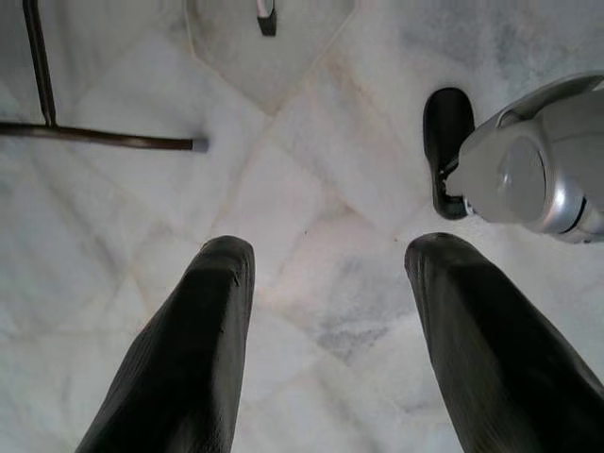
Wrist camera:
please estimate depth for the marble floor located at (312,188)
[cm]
63.7
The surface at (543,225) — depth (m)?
0.248
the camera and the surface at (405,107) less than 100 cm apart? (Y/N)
Y
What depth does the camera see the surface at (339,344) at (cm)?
70.1
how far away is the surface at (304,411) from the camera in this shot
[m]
0.765
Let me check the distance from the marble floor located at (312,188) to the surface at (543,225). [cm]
41.9
